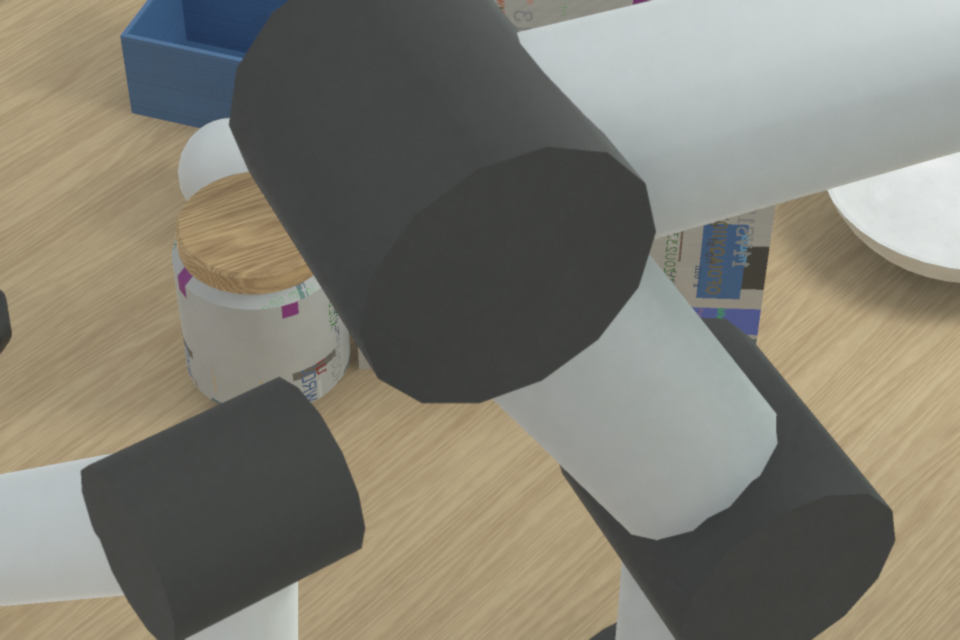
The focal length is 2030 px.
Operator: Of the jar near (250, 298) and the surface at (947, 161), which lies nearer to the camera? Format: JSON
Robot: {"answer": "jar near (250, 298)"}
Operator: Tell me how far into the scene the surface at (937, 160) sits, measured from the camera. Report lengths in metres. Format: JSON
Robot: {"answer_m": 1.202}
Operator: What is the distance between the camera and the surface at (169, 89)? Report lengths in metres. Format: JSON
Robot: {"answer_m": 1.224}
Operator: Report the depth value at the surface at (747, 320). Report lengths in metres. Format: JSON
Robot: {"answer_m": 1.053}
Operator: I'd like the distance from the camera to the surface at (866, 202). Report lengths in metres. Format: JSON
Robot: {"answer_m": 1.176}
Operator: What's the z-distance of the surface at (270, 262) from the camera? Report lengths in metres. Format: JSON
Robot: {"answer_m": 1.003}
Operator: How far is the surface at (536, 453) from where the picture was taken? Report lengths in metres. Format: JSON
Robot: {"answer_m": 1.050}
